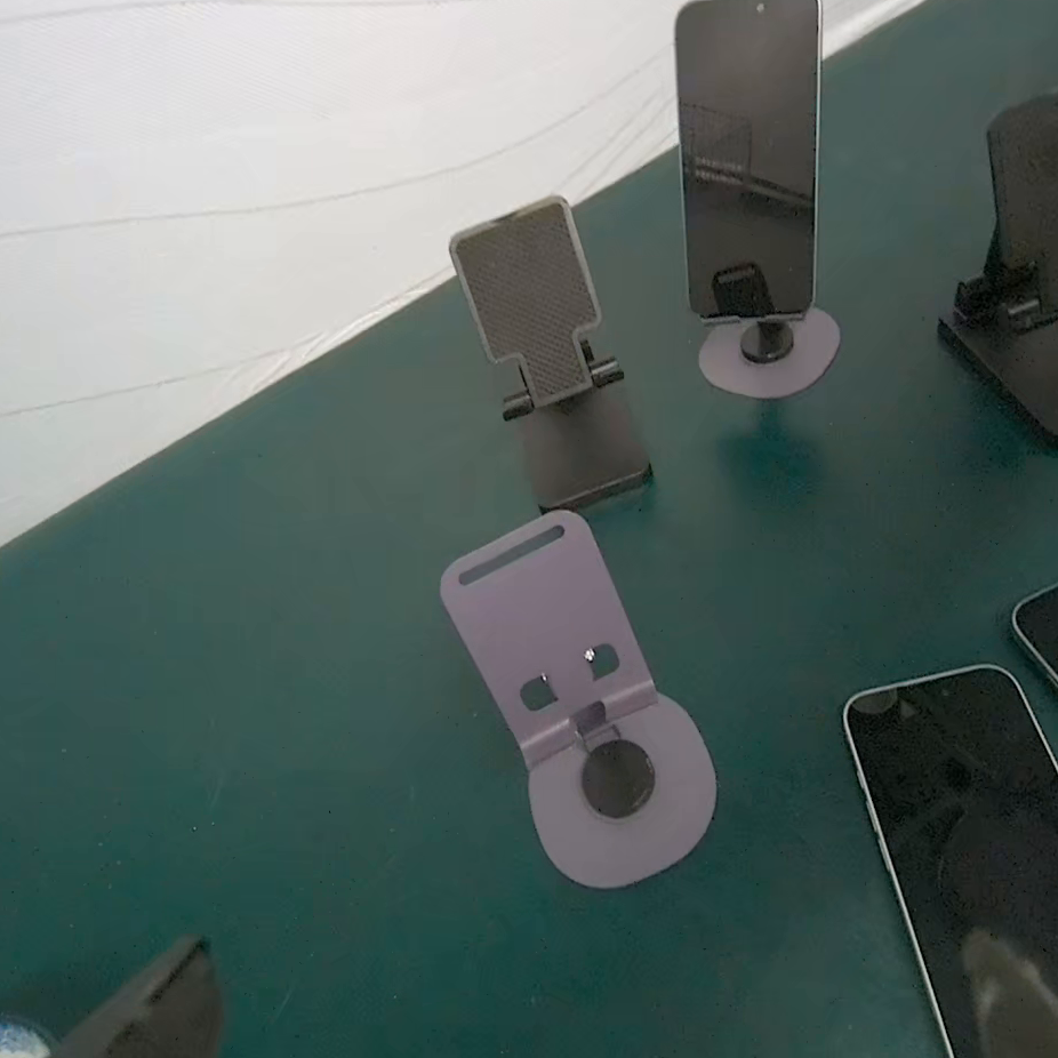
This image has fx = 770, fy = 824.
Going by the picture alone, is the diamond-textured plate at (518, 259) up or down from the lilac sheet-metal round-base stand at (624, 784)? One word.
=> up
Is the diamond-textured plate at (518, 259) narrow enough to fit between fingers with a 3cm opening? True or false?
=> false
